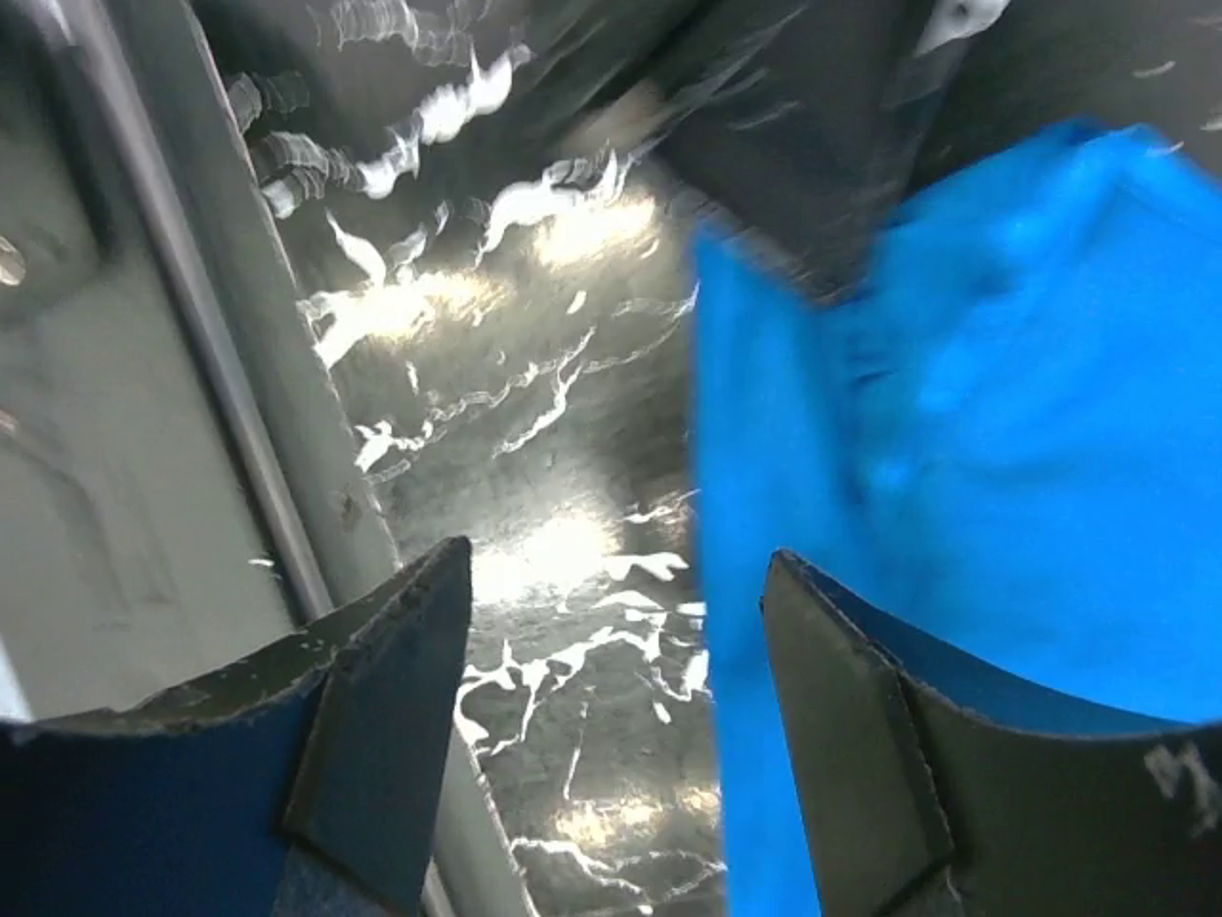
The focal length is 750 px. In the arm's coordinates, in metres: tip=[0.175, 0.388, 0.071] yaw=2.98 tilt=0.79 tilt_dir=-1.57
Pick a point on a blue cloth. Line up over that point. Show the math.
Blue cloth: at (986, 438)
Spot straight below the gripper: (649, 513)
Offset right in the image ~ 0.087 m
Offset up in the image ~ 0.022 m
Image right, in the arm's axes = (cos(yaw), sin(yaw)) = (cos(2.98), sin(2.98)) = (-0.987, 0.161)
Image up, in the arm's axes = (-sin(yaw), cos(yaw)) = (-0.161, -0.987)
Move = offset right * image right + offset up * image up = 0.087 * (-0.987, 0.161) + 0.022 * (-0.161, -0.987) = (-0.089, -0.008) m
Goal = tip + move = (0.175, 0.388) + (-0.089, -0.008) = (0.086, 0.380) m
Length of the move = sqrt((-0.089)**2 + (-0.008)**2) = 0.089 m
Lined up to begin with (within 0.02 m)? 0.089 >= 0.02, so no
